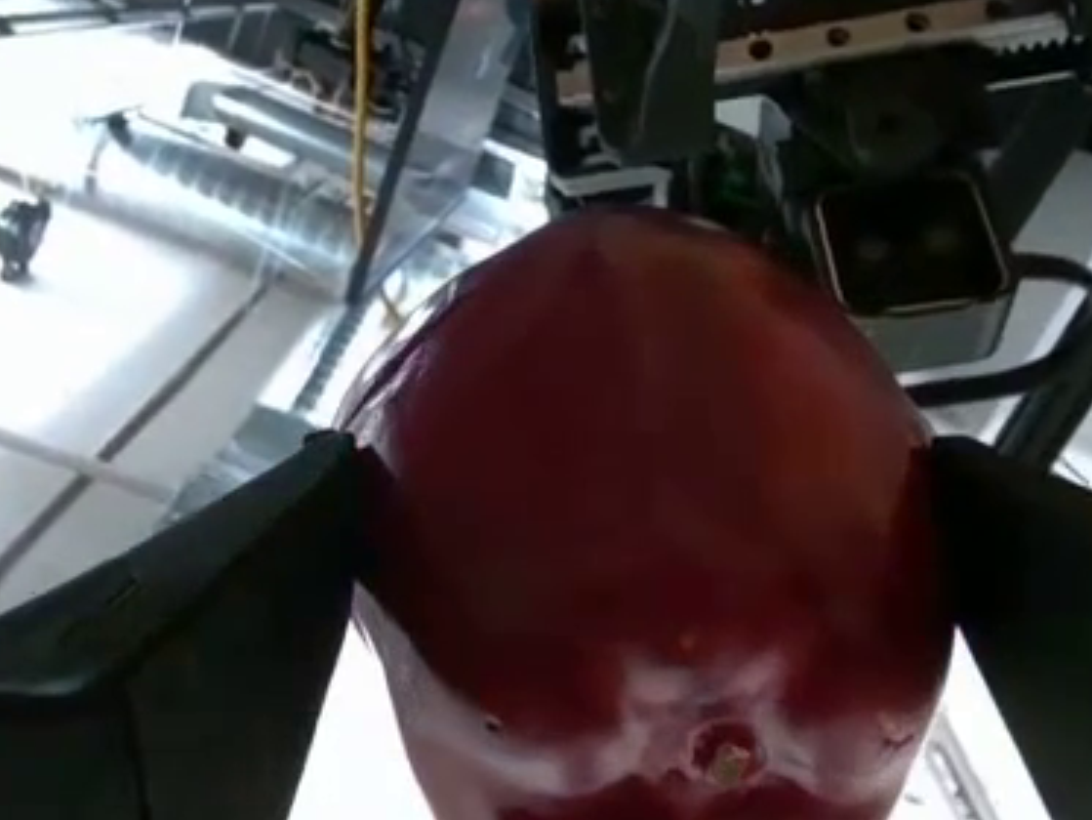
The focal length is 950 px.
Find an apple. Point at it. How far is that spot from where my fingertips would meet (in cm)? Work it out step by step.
Where the fingertips would meet: pixel (656, 469), depth ~ 10.9 cm
Apple: pixel (648, 511), depth ~ 8.9 cm
Ahead = object depth - fingertip depth = 8.9 - 10.9 = -2.0 cm
Right of the fingertips ~ -0.3 cm
Down from the fingertips ~ 0.1 cm
Straight-line distance = sqrt(ahead**2 + right**2 + down**2) = sqrt((-2.0)**2 + (-0.3)**2 + 0.1**2) = 2.0 cm
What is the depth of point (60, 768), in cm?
5.1
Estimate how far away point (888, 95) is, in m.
0.25
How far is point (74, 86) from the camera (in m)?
5.15
